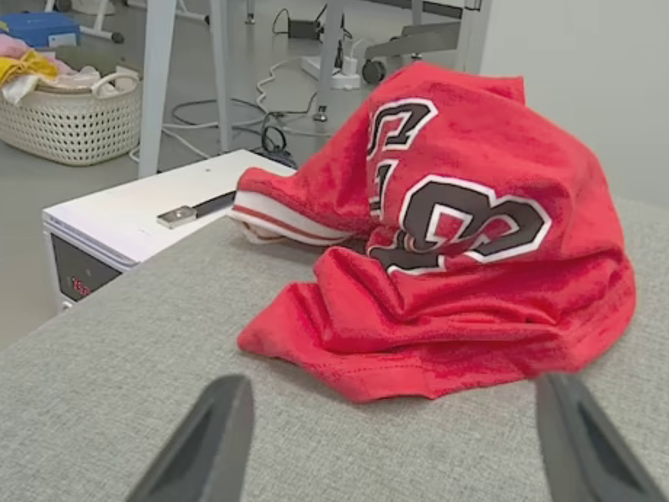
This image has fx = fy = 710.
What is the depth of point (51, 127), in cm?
130.5
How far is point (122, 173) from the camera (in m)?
1.375
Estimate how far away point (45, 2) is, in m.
2.302
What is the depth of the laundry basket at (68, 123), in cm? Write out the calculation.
Real span: about 13.1 cm
Edges: (63, 92), (76, 164)
Span in pixels = sqrt((76 - 63)^2 + (164 - 92)^2) = 73 px
Depth = focal length * real span / span in pixels = 710 * 13.1 / 73 = 127.4 cm
